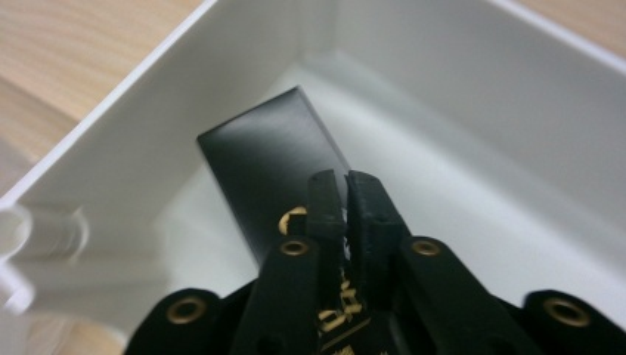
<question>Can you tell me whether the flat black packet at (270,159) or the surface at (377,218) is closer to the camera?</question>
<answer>The surface at (377,218).</answer>
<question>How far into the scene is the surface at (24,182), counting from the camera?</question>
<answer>109 millimeters.</answer>
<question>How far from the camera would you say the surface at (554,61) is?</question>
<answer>129 millimeters.</answer>
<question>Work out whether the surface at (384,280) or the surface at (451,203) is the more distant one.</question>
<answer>The surface at (451,203).</answer>
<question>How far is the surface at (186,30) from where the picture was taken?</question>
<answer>124 millimeters.</answer>
